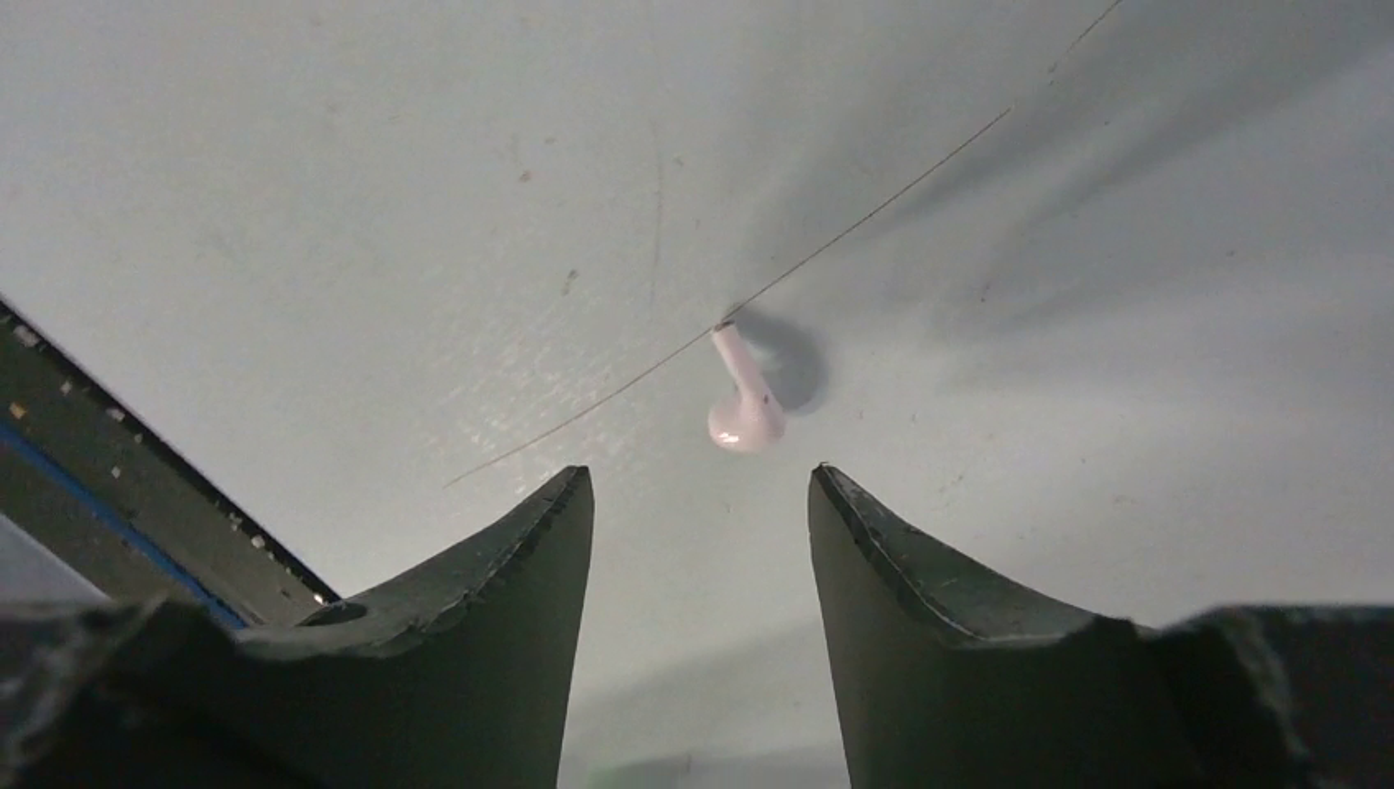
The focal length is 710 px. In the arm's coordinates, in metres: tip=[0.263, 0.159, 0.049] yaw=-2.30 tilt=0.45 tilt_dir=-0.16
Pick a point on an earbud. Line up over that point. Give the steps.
Earbud: pixel (742, 418)
Spot straight below the gripper: (732, 406)
Offset right in the picture: about 0.003 m
Offset up in the picture: about -0.003 m
Picture right, in the arm's axes = (cos(yaw), sin(yaw)) = (cos(-2.30), sin(-2.30)) = (-0.666, -0.746)
Picture up, in the arm's axes = (-sin(yaw), cos(yaw)) = (0.746, -0.666)
Move = offset right * picture right + offset up * picture up = 0.003 * (-0.666, -0.746) + (-0.003) * (0.746, -0.666) = (-0.004, 0.000) m
New position = tip + move = (0.263, 0.159) + (-0.004, 0.000) = (0.259, 0.159) m
Distance to move = sqrt((-0.004)^2 + 0.000^2) = 0.004 m
Lined up before moving (within 0.02 m)? 0.004 < 0.02, so yes
